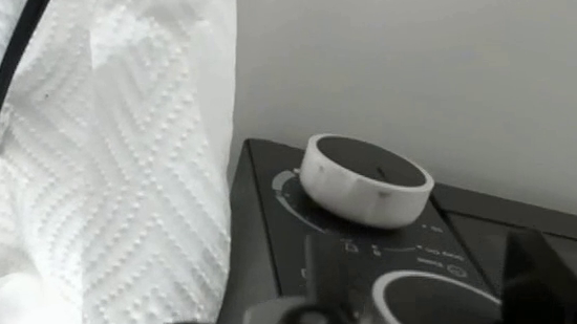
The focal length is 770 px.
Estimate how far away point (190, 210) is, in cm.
23.4
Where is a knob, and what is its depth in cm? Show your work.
Location: (358, 178)
Edges: (302, 163), (425, 204)
Apparent size = sqrt((425 - 302)**2 + (204 - 163)**2) = 130 px
True size ~ 4.0 cm
Distance = focal length * true size / apparent size = 770 * 4.0 / 130 = 23.7 cm
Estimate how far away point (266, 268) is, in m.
0.21
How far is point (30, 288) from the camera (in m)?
0.31
